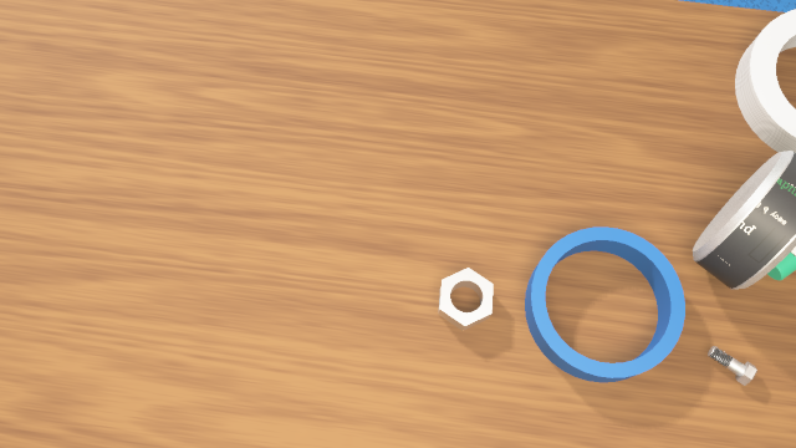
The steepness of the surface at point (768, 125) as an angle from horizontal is 89°.
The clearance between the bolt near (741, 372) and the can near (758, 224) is 3.7 cm.
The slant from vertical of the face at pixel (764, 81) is 90°.
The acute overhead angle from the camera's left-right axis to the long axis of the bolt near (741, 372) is 35°.
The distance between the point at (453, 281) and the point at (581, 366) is 9.1 cm.
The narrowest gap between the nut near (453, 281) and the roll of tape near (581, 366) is 2.2 cm.
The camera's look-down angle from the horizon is 72°.
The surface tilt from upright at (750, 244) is 41°.
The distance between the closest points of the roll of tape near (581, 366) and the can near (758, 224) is 1.3 cm.
